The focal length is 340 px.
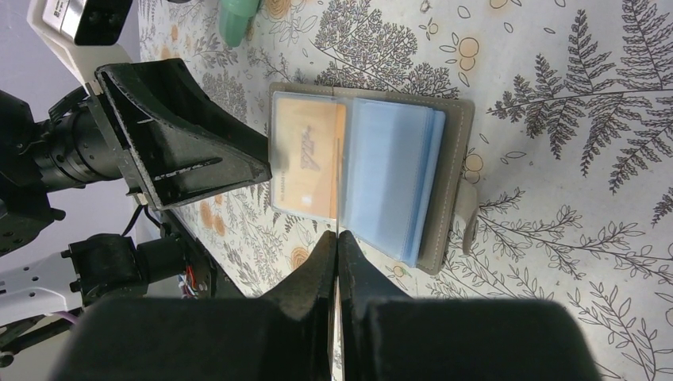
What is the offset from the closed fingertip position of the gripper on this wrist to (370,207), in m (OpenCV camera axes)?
(0.021, -0.010, 0.079)

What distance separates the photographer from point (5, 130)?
8.85 inches

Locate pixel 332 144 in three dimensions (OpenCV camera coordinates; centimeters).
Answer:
(-0.5, -3.5, 24.3)

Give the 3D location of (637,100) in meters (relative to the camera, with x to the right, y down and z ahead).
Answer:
(0.117, -0.037, 0.133)

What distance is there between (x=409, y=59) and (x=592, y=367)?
0.198 m

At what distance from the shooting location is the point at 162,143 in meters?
0.245

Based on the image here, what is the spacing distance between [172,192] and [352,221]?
13.5 cm

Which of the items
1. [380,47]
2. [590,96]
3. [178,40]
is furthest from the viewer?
[178,40]

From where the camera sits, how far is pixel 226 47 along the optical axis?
351 millimetres

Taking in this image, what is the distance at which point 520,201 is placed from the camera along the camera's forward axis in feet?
0.564

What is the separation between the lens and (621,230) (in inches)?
5.69

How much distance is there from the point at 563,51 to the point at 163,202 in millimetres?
254

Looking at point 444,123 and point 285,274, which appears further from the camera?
point 285,274

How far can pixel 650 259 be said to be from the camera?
5.49 inches

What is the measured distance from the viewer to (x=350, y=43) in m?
0.233

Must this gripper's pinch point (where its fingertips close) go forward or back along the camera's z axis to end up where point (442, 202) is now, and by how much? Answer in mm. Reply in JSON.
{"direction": "forward", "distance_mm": 55}

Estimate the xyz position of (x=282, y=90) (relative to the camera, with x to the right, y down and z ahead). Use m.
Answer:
(-0.050, -0.090, 0.295)

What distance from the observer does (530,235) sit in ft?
0.563

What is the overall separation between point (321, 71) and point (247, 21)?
10.1 cm

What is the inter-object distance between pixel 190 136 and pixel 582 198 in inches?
9.30

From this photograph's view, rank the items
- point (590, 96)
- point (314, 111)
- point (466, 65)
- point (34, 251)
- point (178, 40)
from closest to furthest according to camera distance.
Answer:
1. point (590, 96)
2. point (466, 65)
3. point (314, 111)
4. point (178, 40)
5. point (34, 251)

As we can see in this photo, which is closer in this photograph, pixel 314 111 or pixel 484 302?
pixel 484 302

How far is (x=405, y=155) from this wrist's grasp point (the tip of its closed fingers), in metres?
0.077

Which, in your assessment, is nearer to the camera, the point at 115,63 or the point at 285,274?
the point at 115,63

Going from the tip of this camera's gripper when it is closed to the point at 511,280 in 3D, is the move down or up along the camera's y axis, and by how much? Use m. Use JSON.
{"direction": "down", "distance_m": 0.028}

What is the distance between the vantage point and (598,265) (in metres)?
0.153

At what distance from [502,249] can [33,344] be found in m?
1.613
